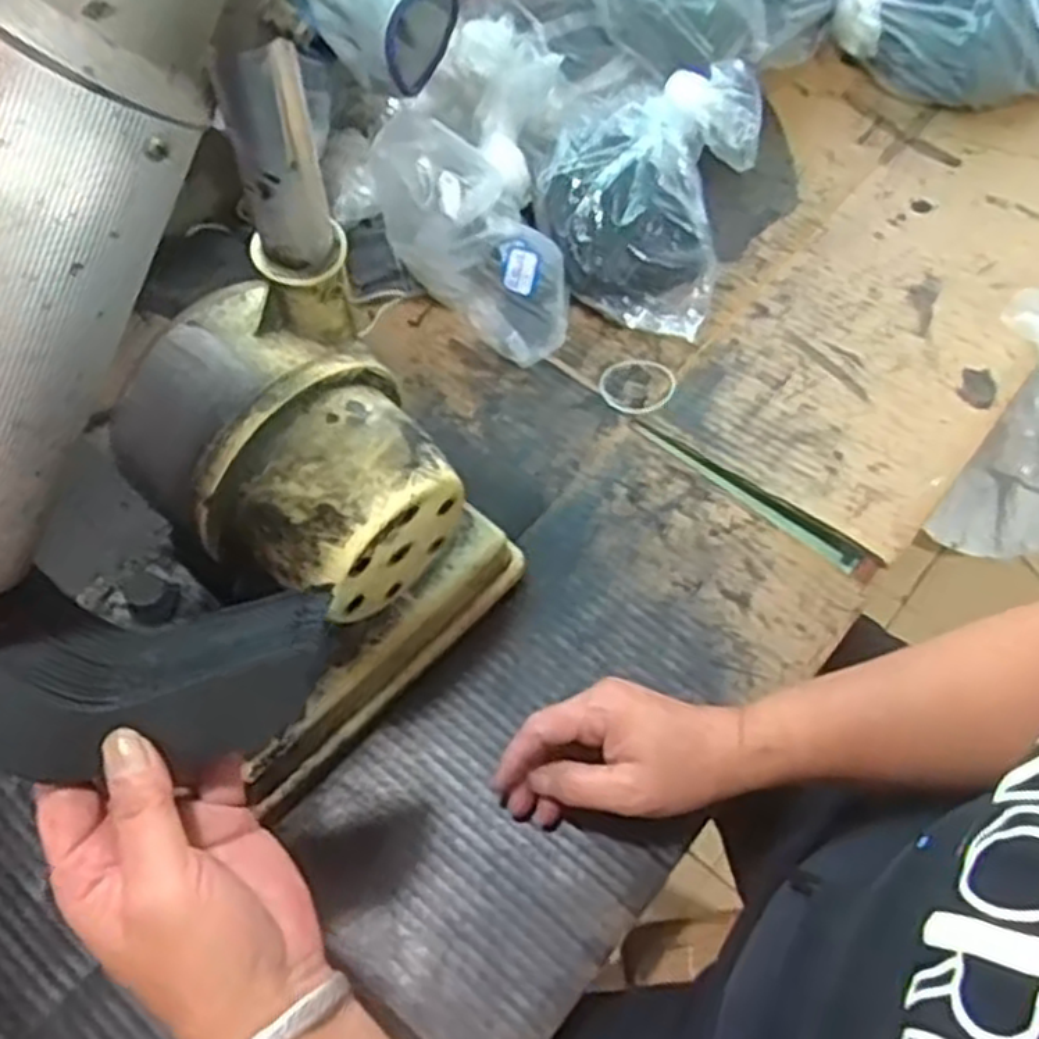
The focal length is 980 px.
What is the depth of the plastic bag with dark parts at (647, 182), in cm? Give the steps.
Edge pixels: (686, 70), (686, 341)
Real size ≈ 20.3 cm
Size in pixels = 341 − 70 = 271 px
Depth = focal length × real size ÷ size in pixels = 980 × 20.3 ÷ 271 = 73.4 cm
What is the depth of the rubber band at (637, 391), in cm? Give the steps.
Edge pixels: (596, 387), (677, 387)
Real size ≈ 5.8 cm
Size in pixels = 677 − 596 = 81 px
Depth = focal length × real size ÷ size in pixels = 980 × 5.8 ÷ 81 = 70.2 cm
